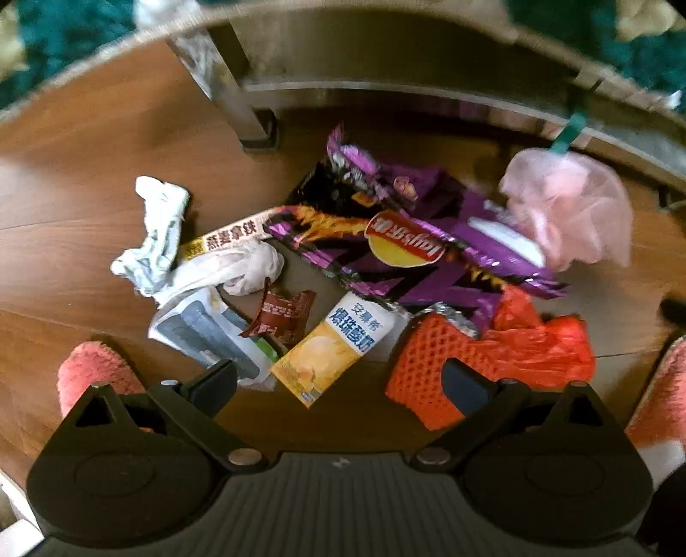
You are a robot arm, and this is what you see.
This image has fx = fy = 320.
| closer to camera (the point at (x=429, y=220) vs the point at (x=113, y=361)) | The point at (x=429, y=220) |
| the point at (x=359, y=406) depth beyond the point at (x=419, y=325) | 0.040 m |
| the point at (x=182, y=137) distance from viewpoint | 0.302 m |
